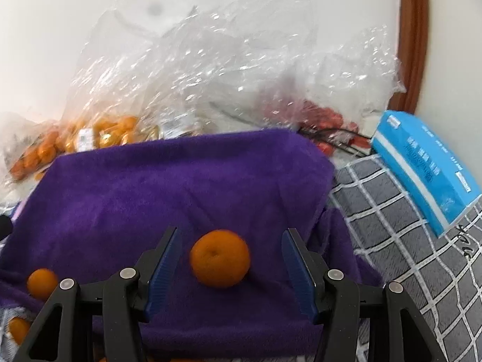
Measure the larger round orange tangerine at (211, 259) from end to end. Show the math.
True size ≈ 4.1 cm
Edges: (189, 259), (250, 259)
Size in pixels = 250 - 189 = 61 px
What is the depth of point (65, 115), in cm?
29.9
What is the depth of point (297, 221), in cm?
17.2
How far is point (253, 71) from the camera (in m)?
0.217
